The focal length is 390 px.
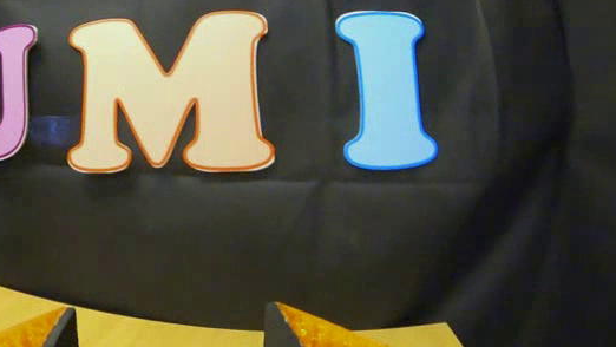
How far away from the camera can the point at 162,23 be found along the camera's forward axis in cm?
58.5

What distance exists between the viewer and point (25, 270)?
2.022 ft

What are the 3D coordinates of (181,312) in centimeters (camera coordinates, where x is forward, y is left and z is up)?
(66.5, 22.7, -31.5)

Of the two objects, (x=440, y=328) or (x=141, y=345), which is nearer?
(x=141, y=345)

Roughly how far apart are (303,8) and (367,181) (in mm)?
355

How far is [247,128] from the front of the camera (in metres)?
0.622

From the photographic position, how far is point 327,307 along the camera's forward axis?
0.686 m

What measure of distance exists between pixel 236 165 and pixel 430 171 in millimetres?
347

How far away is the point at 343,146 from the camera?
641 millimetres

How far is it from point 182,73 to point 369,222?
1.449ft

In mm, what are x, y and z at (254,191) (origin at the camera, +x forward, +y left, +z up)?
(637, 91, -35)

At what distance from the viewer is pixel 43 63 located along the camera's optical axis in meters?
0.557

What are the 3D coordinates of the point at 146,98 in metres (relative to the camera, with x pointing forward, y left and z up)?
(0.595, 0.275, 0.148)

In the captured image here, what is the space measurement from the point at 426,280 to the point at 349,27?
0.545 m

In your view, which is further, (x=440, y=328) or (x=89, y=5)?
(x=440, y=328)

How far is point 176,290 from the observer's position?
655 millimetres

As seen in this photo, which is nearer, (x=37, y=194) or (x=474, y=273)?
(x=37, y=194)

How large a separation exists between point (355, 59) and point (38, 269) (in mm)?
791

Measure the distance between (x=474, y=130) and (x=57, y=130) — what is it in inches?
31.08

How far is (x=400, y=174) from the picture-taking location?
2.148 ft

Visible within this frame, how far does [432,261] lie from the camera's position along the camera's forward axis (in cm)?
68.9
